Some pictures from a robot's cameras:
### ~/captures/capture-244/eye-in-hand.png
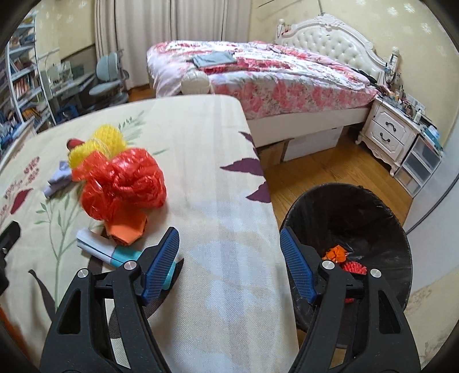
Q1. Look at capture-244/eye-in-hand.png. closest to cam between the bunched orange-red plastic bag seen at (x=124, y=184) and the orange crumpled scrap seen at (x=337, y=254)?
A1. the bunched orange-red plastic bag

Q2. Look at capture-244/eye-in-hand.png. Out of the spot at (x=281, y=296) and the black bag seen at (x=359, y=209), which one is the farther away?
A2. the black bag seen at (x=359, y=209)

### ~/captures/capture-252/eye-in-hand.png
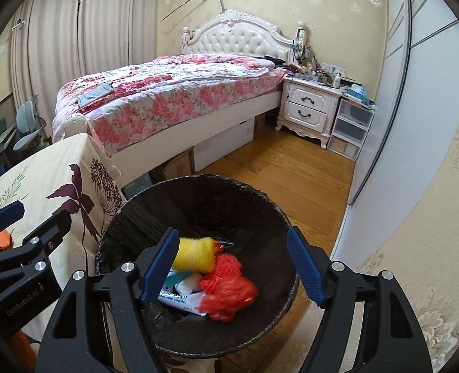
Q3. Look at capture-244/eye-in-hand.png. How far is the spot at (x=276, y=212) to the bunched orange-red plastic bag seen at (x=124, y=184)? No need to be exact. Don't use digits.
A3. thirty-four inches

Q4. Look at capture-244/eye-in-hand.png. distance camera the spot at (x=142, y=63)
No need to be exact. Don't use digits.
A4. seventy-seven inches

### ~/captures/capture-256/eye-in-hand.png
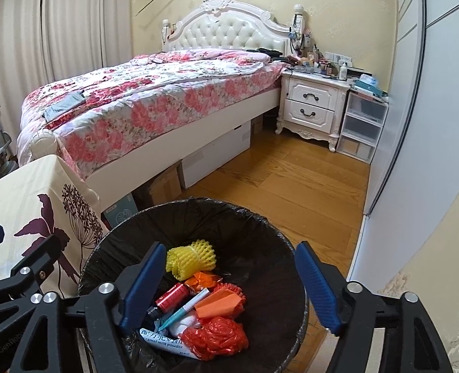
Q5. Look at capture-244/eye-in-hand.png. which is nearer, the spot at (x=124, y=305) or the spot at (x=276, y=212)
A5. the spot at (x=124, y=305)

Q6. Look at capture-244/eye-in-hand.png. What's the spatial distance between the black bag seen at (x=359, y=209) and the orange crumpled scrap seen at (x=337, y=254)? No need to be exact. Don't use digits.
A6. four inches

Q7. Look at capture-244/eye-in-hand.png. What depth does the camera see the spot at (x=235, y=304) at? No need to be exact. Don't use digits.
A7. four inches

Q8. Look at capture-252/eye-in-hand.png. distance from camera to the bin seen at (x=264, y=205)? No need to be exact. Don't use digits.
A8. eleven inches

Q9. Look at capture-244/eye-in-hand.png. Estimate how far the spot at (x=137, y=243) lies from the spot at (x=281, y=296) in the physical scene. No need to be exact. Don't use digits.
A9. five inches

